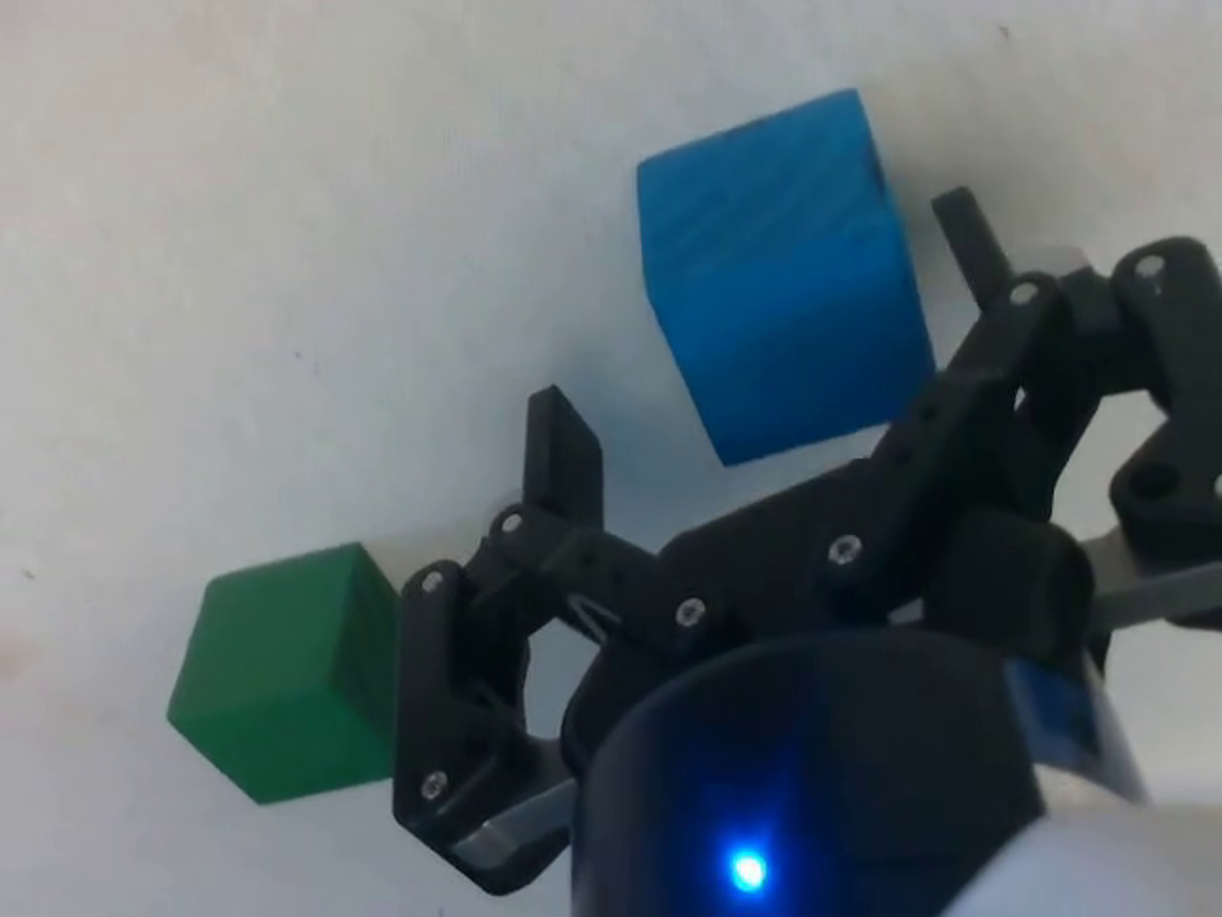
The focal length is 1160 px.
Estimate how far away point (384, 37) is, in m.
0.236
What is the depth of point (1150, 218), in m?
0.267
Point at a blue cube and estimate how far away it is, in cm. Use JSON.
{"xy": [774, 249], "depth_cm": 21.6}
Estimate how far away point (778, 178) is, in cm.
22.9
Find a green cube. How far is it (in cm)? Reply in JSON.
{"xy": [281, 698], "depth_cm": 30.8}
